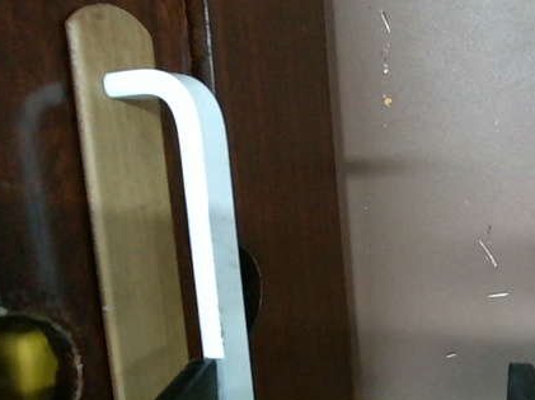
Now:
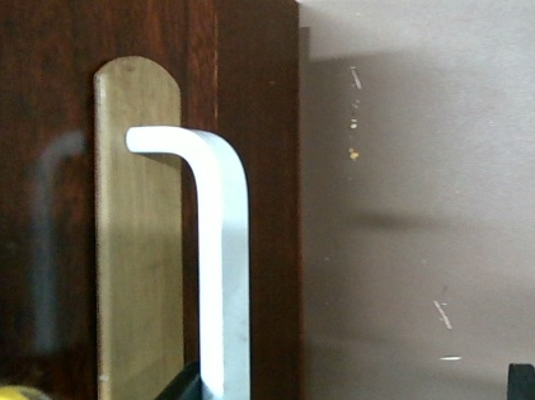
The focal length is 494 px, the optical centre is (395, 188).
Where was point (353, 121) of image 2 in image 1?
[385, 66]
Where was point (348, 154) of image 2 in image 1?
[382, 100]
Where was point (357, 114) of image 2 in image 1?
[389, 59]
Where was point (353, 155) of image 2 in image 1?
[387, 101]
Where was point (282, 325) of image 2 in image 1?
[329, 276]
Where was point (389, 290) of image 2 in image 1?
[432, 233]
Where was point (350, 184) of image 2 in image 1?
[385, 131]
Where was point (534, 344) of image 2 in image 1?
out of view
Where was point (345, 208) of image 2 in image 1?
[381, 156]
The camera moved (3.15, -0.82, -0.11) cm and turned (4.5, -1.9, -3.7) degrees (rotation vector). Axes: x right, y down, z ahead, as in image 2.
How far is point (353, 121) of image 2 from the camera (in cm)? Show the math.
Match in image 1: (385, 66)
Lens distortion: small
Corrected for the turn = (385, 66) rotated by (-4.5, 1.9, 3.7) degrees = (408, 107)
Shift in x = 408 − 353 = 55 px
Pixels from centre = 408 − 395 = 13 px
Depth = (focal length × move right − pixels from centre × move ahead) / shift = (494 × 3.15 − 13 × (-0.11)) / 55 = (1556.1 − (-1.43)) / 55 = 1557.53 / 55 = 28.3 cm
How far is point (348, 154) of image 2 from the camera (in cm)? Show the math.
Match in image 1: (382, 100)
Lens distortion: small
Corrected for the turn = (382, 100) rotated by (-4.5, 1.9, 3.7) degrees = (403, 139)
Shift in x = 403 − 348 = 55 px
Pixels from centre = 403 − 395 = 8 px
Depth = (focal length × move right − pixels from centre × move ahead) / shift = (494 × 3.15 − 8 × (-0.11)) / 55 = (1556.1 − (-0.88)) / 55 = 1556.98 / 55 = 28.3 cm
